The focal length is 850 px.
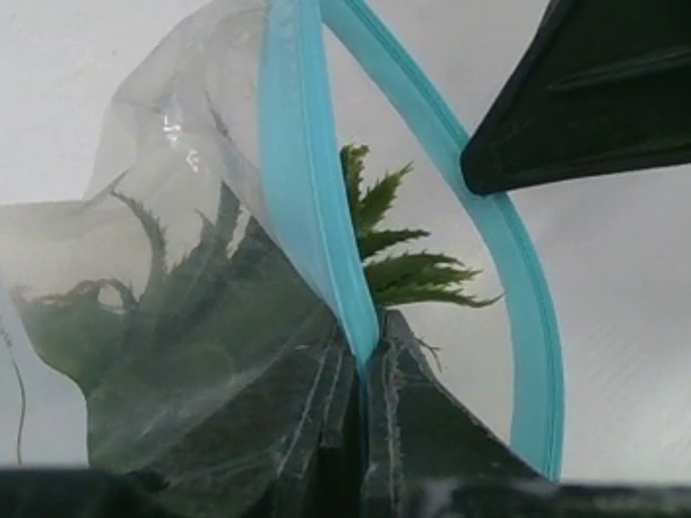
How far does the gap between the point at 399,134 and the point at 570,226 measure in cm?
9.0

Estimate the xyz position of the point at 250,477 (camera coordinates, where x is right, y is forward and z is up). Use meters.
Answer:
(-0.008, 0.078, -0.020)

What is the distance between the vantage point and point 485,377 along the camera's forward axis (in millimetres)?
349

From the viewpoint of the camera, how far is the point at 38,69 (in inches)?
15.11

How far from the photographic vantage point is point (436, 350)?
1.149 ft

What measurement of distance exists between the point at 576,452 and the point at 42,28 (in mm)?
301

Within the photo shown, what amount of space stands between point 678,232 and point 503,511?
15.53 inches

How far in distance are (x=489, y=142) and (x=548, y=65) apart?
0.083 feet

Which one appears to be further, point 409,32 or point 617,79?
point 409,32

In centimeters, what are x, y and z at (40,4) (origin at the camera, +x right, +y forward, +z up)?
(-14.2, 40.0, 11.9)

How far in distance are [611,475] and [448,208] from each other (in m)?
0.13

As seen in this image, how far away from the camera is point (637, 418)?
351 mm

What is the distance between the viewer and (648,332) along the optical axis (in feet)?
1.22

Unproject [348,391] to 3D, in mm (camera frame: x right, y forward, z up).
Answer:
(1, 109, -17)

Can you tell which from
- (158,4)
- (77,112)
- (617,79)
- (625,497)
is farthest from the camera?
(158,4)

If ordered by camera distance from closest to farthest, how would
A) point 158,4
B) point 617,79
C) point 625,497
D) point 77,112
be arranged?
point 625,497, point 617,79, point 77,112, point 158,4

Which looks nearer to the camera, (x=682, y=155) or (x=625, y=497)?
(x=625, y=497)

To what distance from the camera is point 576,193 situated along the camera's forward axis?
397 mm

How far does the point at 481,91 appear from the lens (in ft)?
1.37

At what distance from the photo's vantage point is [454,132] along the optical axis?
23.1 cm

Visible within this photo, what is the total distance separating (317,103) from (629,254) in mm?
274

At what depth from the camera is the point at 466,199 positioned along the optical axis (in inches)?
9.23

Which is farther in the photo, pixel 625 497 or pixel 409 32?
pixel 409 32
